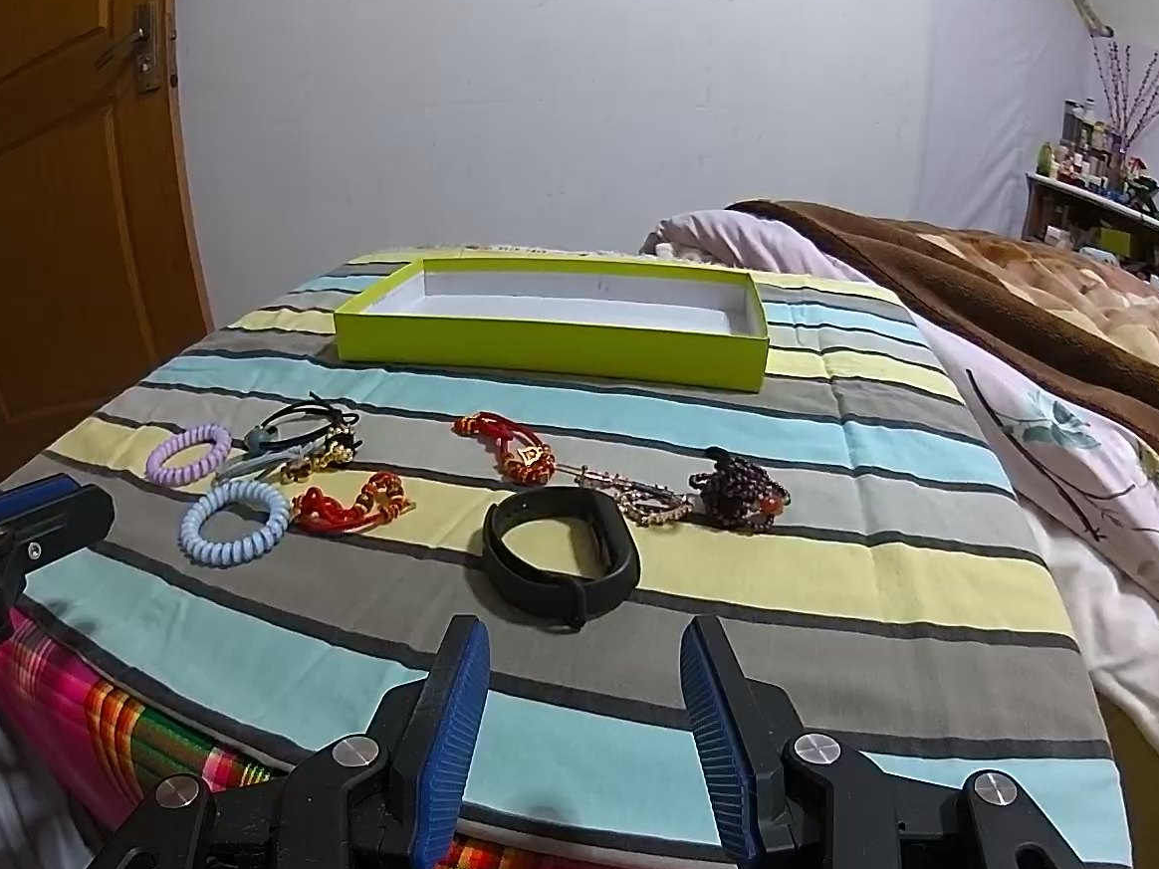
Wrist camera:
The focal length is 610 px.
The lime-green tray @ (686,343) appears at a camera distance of 34.2 cm.
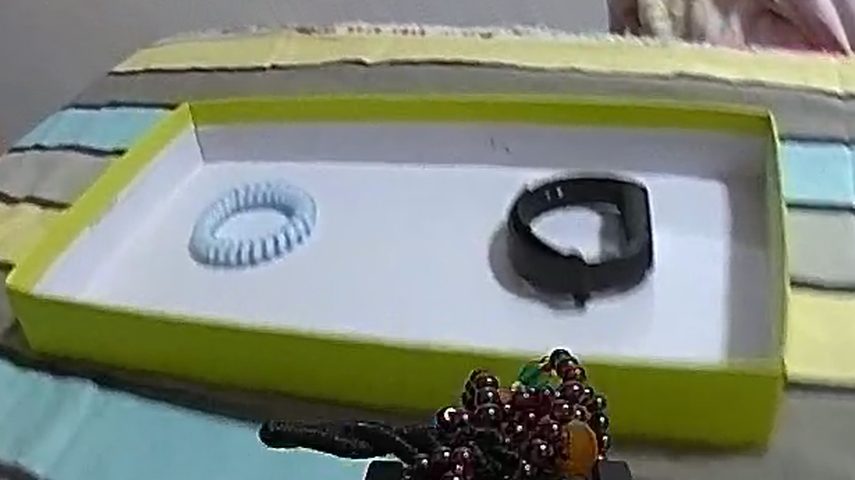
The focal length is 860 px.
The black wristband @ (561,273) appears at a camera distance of 29.7 cm.
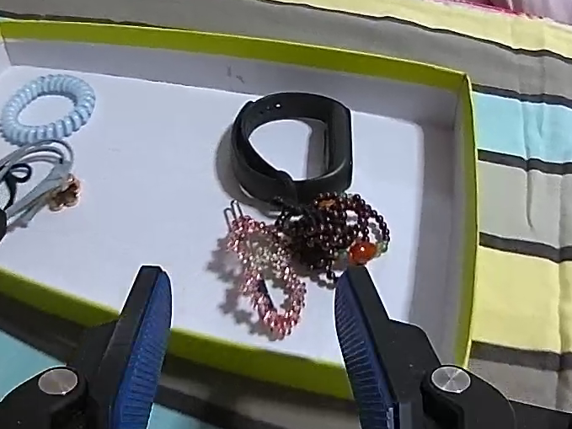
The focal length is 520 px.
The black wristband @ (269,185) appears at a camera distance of 21.0 cm.
